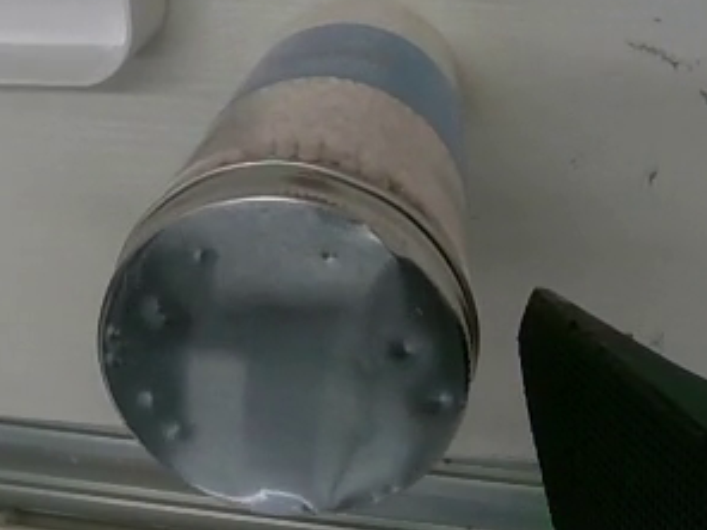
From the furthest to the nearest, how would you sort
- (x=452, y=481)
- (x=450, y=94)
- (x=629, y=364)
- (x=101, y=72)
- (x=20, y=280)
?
(x=452, y=481) > (x=20, y=280) > (x=101, y=72) > (x=450, y=94) > (x=629, y=364)

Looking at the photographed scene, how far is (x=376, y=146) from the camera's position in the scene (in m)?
0.15

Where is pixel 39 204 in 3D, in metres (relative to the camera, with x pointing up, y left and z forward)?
(0.020, 0.103, 0.299)

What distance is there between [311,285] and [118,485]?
0.807 feet

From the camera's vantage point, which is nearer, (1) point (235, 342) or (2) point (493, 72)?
(1) point (235, 342)

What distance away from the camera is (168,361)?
141mm

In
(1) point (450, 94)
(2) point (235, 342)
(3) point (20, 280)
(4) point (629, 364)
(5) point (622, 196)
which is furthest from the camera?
(3) point (20, 280)

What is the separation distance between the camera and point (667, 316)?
0.980ft

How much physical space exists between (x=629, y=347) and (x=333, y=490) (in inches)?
2.06

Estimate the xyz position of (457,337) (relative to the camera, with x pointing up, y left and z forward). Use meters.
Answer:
(-0.010, -0.015, 0.136)

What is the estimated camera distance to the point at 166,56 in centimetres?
27.4

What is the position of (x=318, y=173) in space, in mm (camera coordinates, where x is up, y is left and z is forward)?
(14, 5, 136)

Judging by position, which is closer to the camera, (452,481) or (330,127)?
(330,127)

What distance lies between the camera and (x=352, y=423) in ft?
0.47

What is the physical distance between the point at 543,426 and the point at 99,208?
0.643ft

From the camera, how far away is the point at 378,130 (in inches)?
6.23

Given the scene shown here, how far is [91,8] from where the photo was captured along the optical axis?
26.5 cm

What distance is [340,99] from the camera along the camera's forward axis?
166 mm

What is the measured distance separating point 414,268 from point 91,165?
187mm

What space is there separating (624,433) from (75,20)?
21.5 cm

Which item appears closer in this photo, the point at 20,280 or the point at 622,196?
the point at 622,196

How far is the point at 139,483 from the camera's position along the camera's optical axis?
0.35 metres

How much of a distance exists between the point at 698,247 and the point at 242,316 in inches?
7.60
